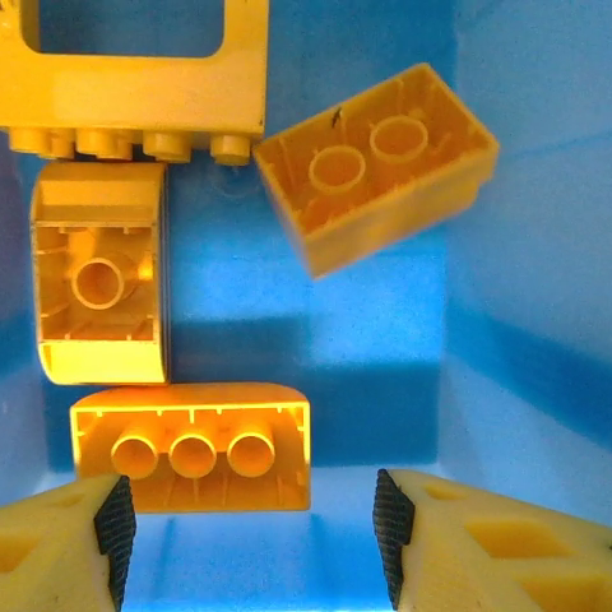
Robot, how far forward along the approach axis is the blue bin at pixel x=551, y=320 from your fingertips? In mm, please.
22 millimetres forward.
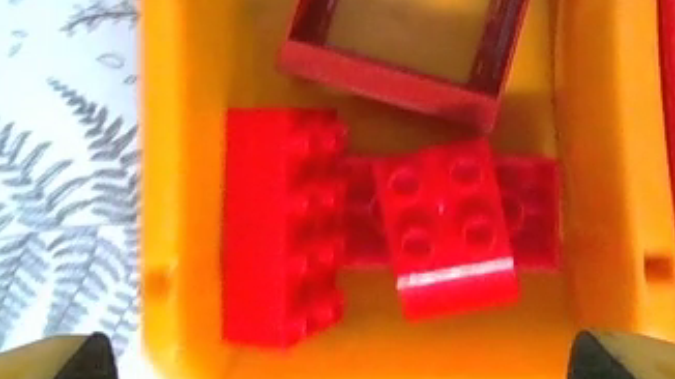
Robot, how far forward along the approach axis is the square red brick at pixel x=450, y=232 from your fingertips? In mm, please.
104 millimetres forward.
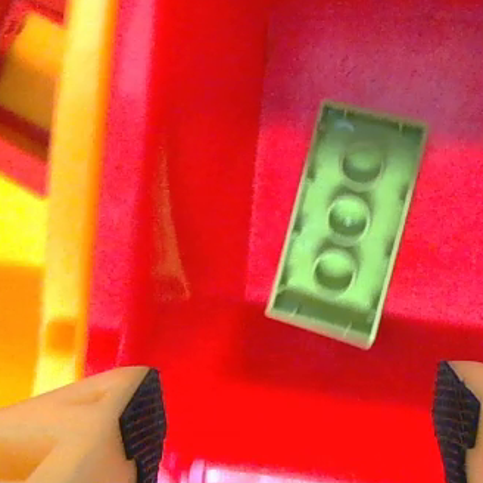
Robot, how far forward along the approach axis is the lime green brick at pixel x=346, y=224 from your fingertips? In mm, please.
75 millimetres forward.
